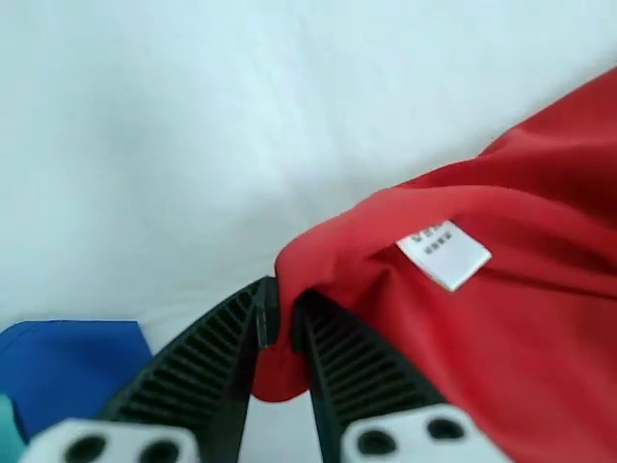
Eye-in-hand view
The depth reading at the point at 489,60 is 5.6 inches.
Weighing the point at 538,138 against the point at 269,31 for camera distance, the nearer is the point at 538,138.
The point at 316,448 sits 6.8 inches from the camera.
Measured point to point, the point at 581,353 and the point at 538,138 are 2.7 inches apart.
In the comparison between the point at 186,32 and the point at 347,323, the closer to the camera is the point at 347,323.
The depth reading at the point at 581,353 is 5.4 inches.
